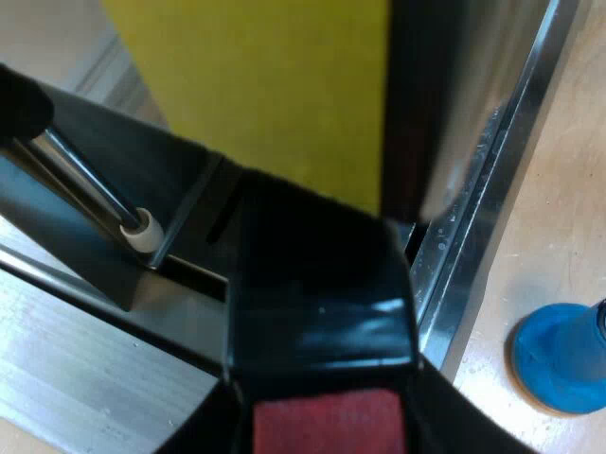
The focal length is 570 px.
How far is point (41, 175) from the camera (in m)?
0.18
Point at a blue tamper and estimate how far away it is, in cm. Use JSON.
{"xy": [563, 354], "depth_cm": 24.5}
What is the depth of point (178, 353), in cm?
24.0
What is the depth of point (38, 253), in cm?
26.1
